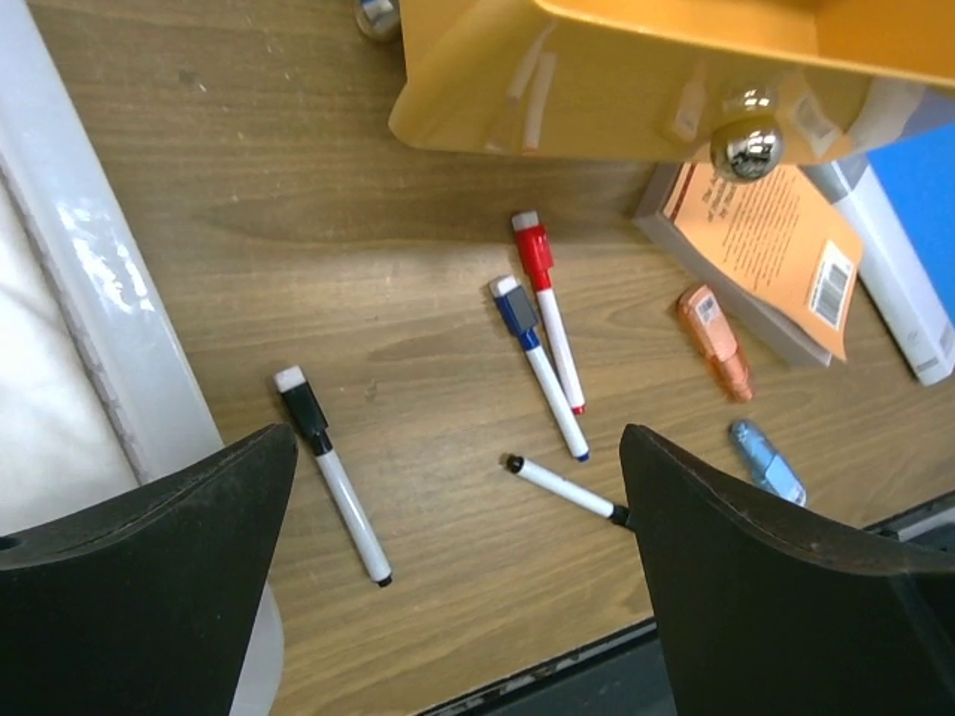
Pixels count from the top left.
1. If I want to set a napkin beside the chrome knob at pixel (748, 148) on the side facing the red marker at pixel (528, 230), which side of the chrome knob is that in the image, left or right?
left
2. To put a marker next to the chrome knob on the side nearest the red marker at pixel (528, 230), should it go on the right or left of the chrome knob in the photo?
left
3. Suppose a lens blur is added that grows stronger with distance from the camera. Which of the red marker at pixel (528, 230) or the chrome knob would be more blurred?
the red marker
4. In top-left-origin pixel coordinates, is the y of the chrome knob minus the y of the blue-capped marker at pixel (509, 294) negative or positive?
negative
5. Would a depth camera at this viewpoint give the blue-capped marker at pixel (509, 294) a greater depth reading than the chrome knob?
yes
